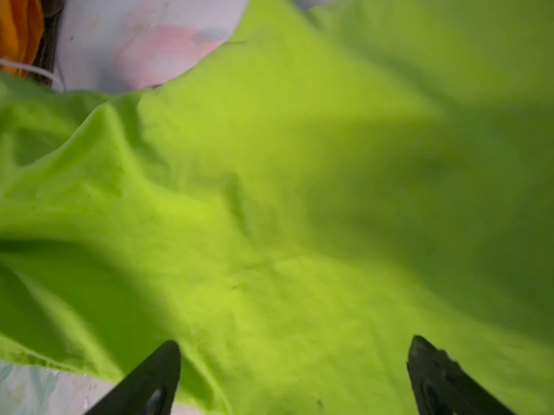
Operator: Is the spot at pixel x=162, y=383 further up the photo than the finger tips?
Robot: No.
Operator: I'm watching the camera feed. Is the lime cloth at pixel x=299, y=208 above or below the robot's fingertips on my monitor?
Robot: Above.
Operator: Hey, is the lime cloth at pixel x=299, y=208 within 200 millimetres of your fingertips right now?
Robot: Yes.
